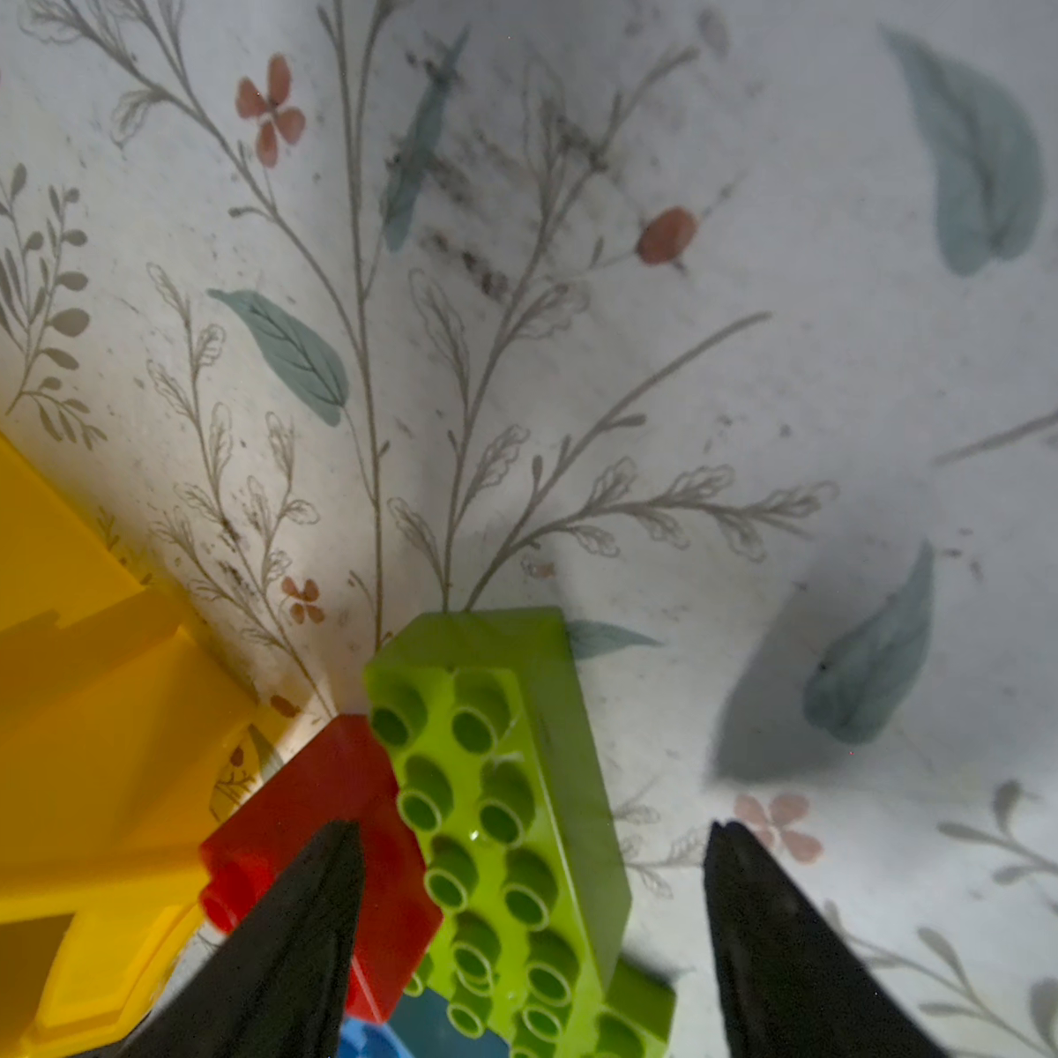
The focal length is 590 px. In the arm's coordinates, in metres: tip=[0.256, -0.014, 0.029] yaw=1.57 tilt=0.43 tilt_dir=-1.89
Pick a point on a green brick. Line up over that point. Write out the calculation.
Green brick: pixel (497, 778)
Where the gripper would land: (550, 843)
Offset right in the image ≈ -0.009 m
Offset up in the image ≈ 0.010 m
Image right, in the arm's axes = (cos(yaw), sin(yaw)) = (cos(1.57), sin(1.57)) = (0.001, 1.000)
Image up, in the arm's axes = (-sin(yaw), cos(yaw)) = (-1.000, 0.001)
Move = offset right · image right + offset up · image up = -0.009 · (0.001, 1.000) + 0.010 · (-1.000, 0.001) = (-0.010, -0.009) m
Target = tip + move = (0.256, -0.014) + (-0.010, -0.009) = (0.246, -0.023) m
Length of the move = √((-0.010)² + (-0.009)²) = 0.013 m
Lined up already (within 0.02 m)? 0.013 < 0.02, so yes
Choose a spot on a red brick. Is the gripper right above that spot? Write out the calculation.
Red brick: pixel (314, 805)
Where the gripper would land: (550, 843)
Offset right in the image ≈ -0.047 m
Offset up in the image ≈ -0.007 m (as if seen from straight overhead; perspective puts the point's pixel above the landing spot)
Image right, in the arm's axes = (cos(yaw), sin(yaw)) = (cos(1.57), sin(1.57)) = (0.001, 1.000)
Image up, in the arm's axes = (-sin(yaw), cos(yaw)) = (-1.000, 0.001)
Move = offset right · image right + offset up · image up = -0.047 · (0.001, 1.000) + (-0.007) · (-1.000, 0.001) = (0.007, -0.047) m
Target = tip + move = (0.256, -0.014) + (0.007, -0.047) = (0.263, -0.061) m
Length of the move = √(0.007² + (-0.047)²) = 0.048 m
Lined up (within 0.02 m)? 0.048 ≥ 0.02, so no
